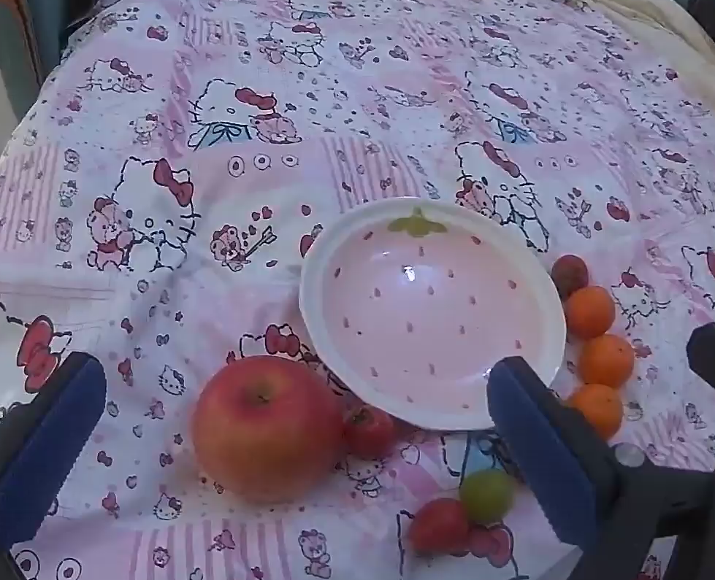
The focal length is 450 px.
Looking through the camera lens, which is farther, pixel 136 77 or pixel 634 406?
pixel 136 77

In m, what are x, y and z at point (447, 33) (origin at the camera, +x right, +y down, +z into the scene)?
(0.148, -0.381, 0.595)

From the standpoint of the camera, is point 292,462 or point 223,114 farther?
point 223,114

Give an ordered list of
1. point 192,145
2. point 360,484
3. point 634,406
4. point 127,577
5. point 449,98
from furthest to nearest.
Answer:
point 449,98, point 192,145, point 634,406, point 360,484, point 127,577

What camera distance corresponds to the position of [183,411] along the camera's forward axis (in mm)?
247

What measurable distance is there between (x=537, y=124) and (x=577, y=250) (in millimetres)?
193

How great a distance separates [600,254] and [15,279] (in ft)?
1.56

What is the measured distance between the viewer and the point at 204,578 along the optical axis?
17.6cm

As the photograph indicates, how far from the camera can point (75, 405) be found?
0.282 feet

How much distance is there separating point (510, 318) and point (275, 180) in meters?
0.22

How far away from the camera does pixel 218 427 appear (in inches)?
7.98

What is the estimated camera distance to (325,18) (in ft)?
1.92

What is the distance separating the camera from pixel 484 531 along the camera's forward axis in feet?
0.75

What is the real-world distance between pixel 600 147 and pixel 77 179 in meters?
0.55

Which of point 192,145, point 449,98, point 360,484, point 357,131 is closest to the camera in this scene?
point 360,484

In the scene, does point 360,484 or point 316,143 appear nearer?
point 360,484

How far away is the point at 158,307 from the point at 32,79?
15.98 inches

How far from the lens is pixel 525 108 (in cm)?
50.5

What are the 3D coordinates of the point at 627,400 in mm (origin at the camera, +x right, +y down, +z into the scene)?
(212, 91, 299)

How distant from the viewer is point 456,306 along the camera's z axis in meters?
0.35

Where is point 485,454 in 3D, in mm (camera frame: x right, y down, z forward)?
(80, 103, 258)

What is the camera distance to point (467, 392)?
29.7 centimetres

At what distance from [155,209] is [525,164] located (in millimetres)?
360
